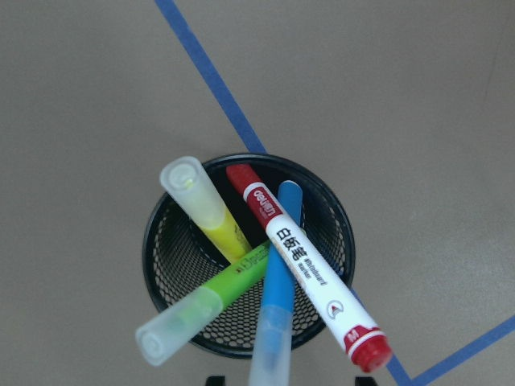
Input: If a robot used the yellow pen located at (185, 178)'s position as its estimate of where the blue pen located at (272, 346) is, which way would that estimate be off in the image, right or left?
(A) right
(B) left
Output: B
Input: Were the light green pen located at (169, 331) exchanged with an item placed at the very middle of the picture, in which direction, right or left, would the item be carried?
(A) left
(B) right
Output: A
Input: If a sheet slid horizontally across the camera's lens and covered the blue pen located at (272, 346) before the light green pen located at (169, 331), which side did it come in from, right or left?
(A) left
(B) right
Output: B
